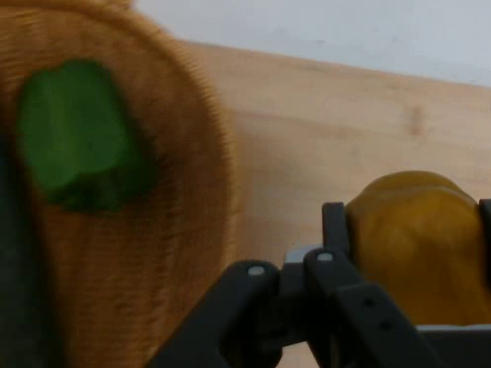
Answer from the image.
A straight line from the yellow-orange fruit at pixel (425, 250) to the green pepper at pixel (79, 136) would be 24 centimetres long.
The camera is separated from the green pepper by 34 centimetres.
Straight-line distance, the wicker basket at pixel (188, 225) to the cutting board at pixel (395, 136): 15 centimetres.
